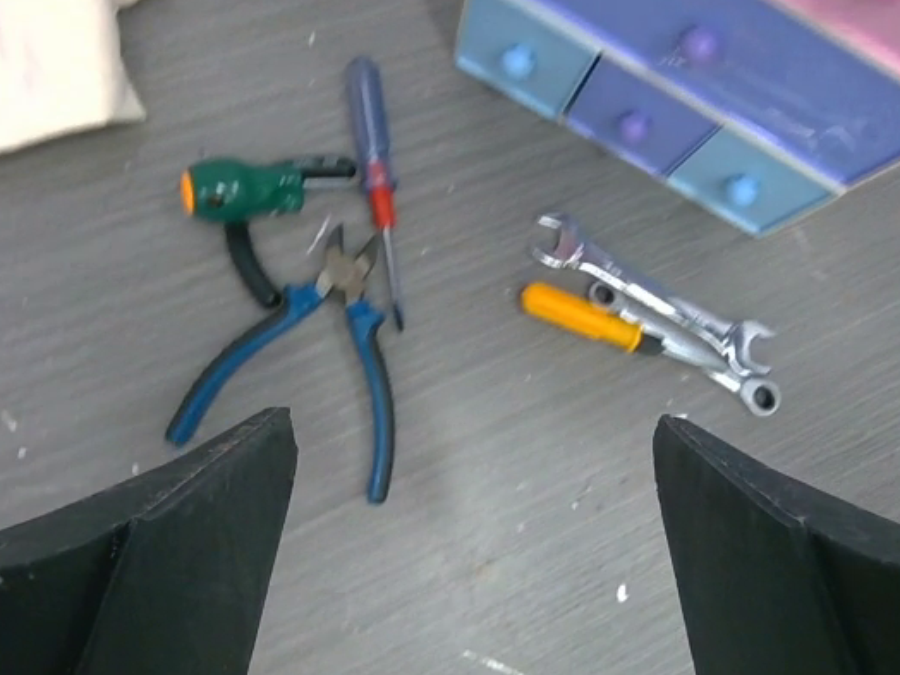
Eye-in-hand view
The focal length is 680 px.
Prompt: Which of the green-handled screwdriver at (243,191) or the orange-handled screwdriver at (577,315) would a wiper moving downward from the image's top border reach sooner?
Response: the green-handled screwdriver

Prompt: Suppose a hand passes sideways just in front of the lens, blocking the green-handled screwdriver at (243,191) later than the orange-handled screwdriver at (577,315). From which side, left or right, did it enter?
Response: right

